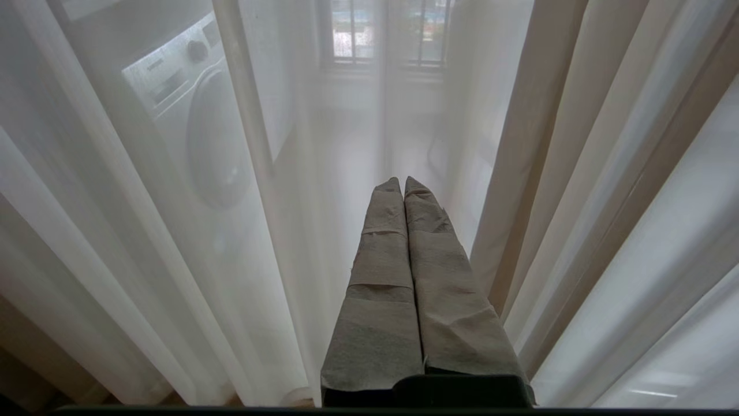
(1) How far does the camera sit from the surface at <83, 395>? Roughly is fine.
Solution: The surface at <83, 395> sits about 41 in away.
